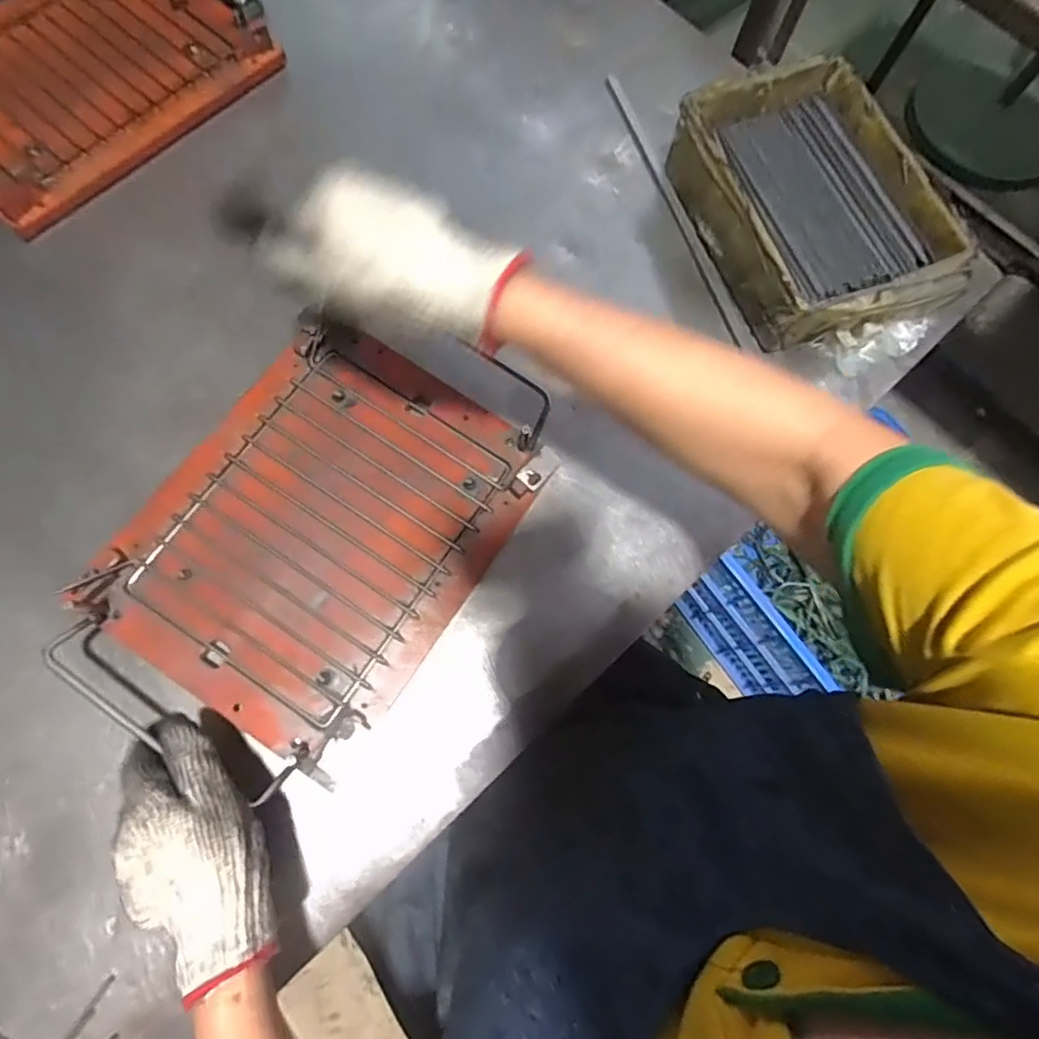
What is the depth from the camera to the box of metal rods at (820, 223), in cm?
55.0
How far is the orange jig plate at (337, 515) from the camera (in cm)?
46.2
